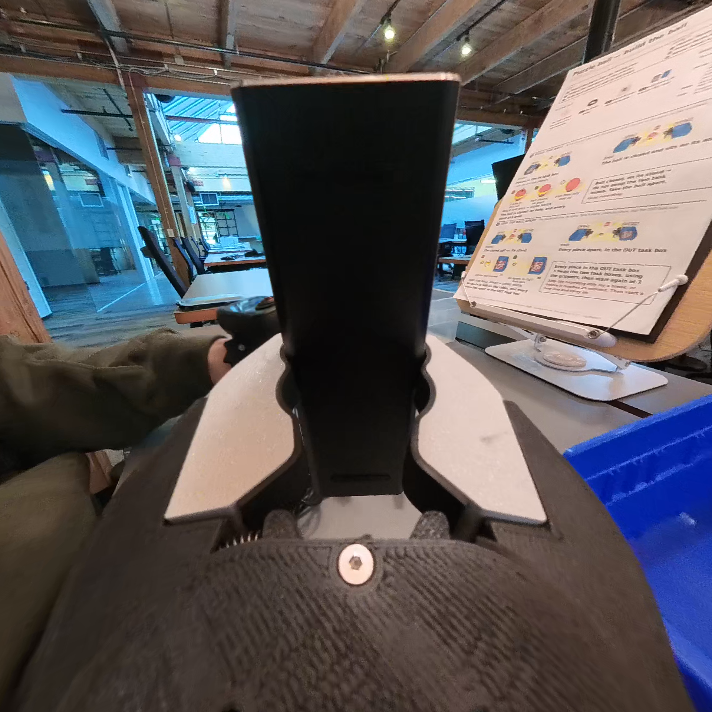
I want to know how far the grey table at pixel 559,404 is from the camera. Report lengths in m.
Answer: 0.404
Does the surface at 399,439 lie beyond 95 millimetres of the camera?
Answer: Yes
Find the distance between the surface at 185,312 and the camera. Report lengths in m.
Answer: 0.847
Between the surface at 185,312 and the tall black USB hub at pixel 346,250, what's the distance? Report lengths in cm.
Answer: 90.7
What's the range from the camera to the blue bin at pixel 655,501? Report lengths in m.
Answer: 0.222
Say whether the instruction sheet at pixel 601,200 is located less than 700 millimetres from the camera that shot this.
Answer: Yes
